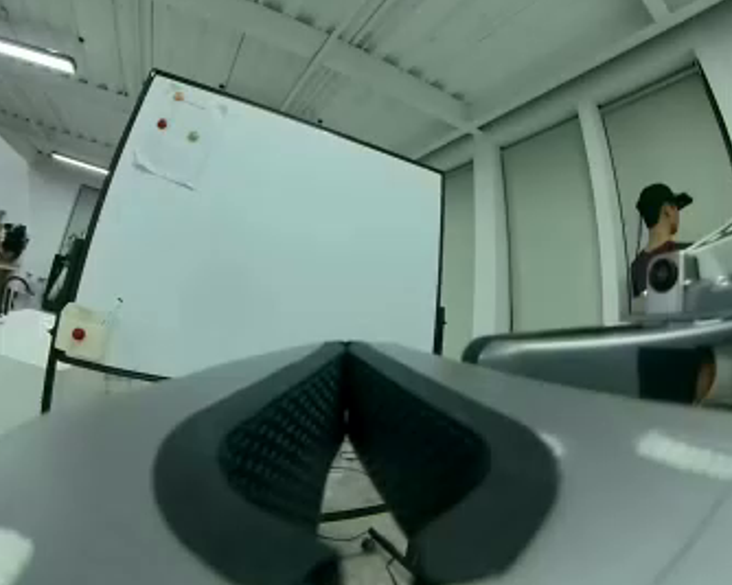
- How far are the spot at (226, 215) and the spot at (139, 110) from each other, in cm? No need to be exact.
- 40 cm
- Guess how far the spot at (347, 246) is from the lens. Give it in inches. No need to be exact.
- 41 in
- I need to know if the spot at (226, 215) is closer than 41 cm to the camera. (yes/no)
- no
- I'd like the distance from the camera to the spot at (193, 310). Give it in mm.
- 815 mm
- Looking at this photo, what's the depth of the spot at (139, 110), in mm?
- 698 mm
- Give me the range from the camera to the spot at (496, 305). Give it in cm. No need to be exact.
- 222 cm
